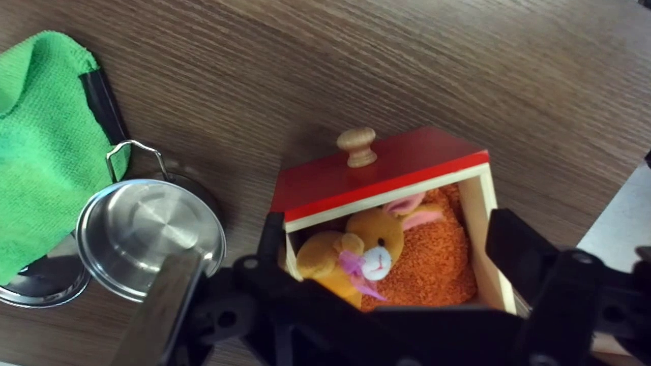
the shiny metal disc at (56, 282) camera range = 0.301 meters
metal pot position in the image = (143, 218)
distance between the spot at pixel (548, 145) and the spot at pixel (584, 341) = 0.238 meters
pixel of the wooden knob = (359, 142)
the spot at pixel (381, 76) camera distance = 0.257 meters
